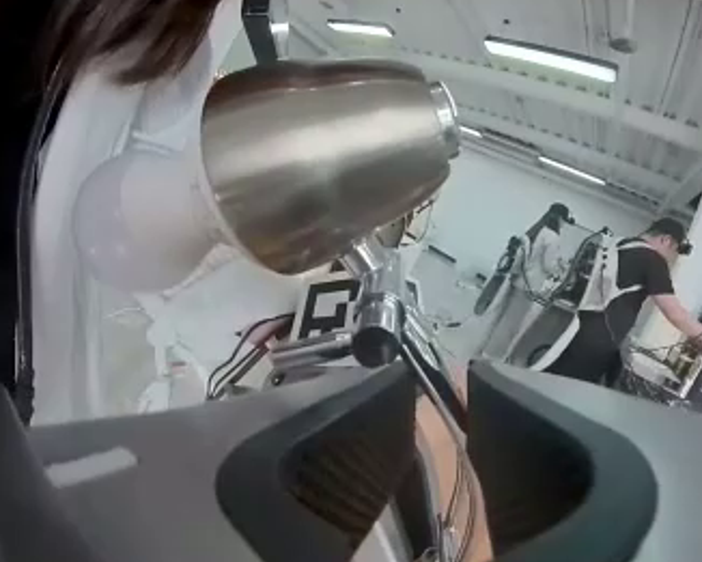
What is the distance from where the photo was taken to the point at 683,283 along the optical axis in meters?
1.709

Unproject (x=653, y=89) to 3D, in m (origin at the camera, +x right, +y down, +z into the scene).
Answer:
(2.561, -1.589, 1.675)

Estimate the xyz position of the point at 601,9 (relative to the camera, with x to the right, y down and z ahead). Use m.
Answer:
(1.639, -1.848, 1.278)

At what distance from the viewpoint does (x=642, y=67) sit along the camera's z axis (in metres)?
1.533

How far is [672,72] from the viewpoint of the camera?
52.48 inches

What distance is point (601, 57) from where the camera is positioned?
1.760 m

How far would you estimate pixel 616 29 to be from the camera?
1351mm

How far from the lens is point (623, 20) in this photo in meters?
1.238

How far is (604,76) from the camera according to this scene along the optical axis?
158.3 centimetres

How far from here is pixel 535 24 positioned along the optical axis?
1.900 m

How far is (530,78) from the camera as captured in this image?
282.7 cm
